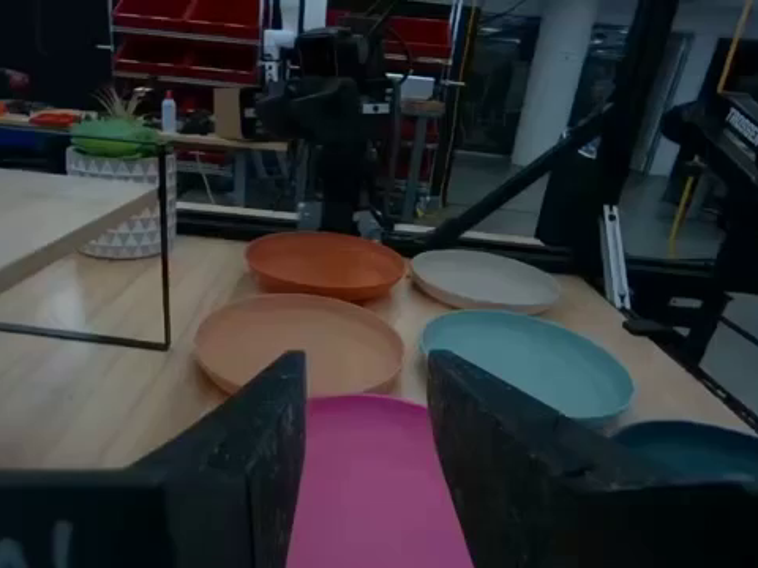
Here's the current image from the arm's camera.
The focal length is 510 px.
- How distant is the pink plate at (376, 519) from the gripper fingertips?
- 212 mm from the fingertips.
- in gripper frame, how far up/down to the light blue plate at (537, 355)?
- Move the gripper 175 mm down.
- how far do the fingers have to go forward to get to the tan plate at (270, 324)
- About 360 mm.
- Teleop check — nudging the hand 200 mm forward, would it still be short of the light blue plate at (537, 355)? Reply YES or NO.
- YES
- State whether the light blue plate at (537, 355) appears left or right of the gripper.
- Hmm, right.
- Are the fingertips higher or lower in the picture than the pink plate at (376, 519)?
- The fingertips are higher in the picture.
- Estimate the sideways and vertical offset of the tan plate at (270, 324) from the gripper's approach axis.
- You'd move 69 mm left and 147 mm down.
